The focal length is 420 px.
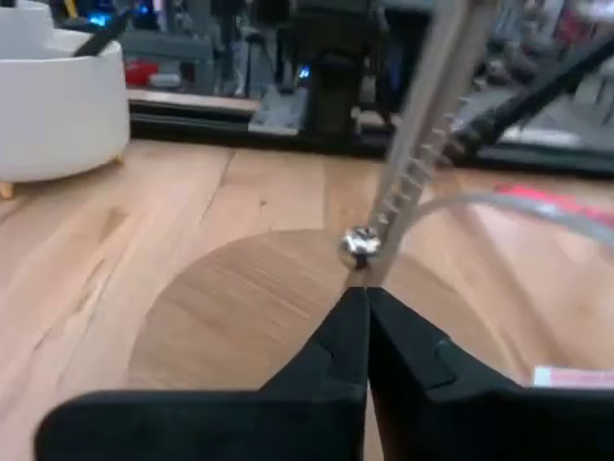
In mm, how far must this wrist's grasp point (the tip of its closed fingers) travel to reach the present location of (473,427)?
63

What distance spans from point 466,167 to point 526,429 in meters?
0.471

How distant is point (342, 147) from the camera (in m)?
0.448

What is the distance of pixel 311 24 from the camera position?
0.377 metres

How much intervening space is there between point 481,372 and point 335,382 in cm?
2.3

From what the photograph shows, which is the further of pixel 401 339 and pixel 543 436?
pixel 401 339

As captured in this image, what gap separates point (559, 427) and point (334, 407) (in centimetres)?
2.0

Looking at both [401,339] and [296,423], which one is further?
[401,339]

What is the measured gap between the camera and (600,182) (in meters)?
0.475

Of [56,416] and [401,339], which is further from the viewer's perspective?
[401,339]

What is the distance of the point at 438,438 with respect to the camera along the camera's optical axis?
5.7cm

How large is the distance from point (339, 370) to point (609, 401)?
3.6 cm

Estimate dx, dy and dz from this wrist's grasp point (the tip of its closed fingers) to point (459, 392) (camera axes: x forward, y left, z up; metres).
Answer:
(-0.054, -0.004, -0.003)

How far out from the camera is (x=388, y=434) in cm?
8.3

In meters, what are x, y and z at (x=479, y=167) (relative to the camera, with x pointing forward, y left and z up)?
(0.467, -0.199, 0.073)

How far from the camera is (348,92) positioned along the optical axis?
427mm

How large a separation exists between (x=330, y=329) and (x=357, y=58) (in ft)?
1.235

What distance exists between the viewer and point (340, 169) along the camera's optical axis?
42.8 centimetres

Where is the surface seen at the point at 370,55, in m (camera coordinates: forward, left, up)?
(0.399, -0.062, 0.170)

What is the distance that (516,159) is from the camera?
0.463 metres

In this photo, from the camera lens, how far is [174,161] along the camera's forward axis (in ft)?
1.346

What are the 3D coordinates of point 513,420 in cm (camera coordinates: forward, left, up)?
(3.8, -2.0, -1.8)
